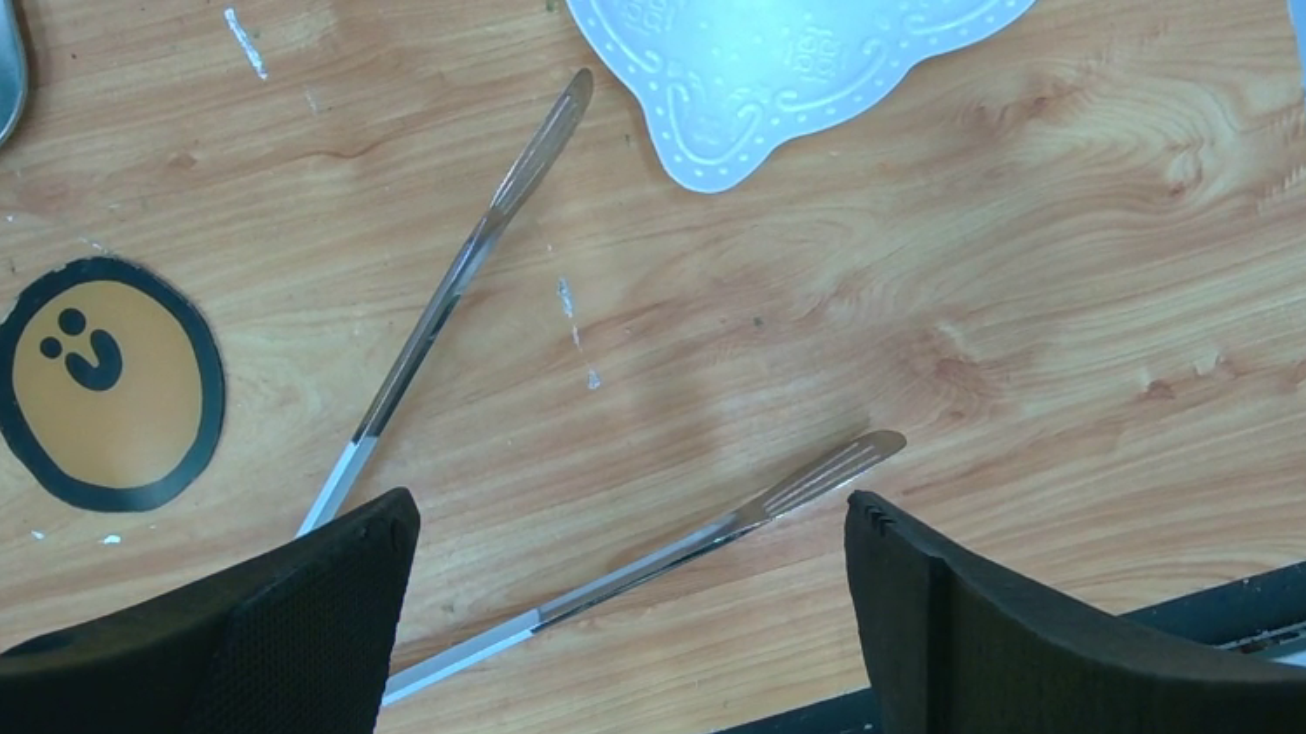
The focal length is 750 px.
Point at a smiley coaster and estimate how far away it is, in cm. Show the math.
Pixel: (102, 353)
Endpoints: (19, 296), (197, 475)
Span in the image = sqrt((197 - 19)^2 + (475 - 296)^2) = 252 px
True span: about 8.9 cm
Depth = focal length * true span / span in the image = 750 * 8.9 / 252 = 26.5 cm
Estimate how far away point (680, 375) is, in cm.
28.2
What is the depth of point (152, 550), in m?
0.278
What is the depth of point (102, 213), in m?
0.266
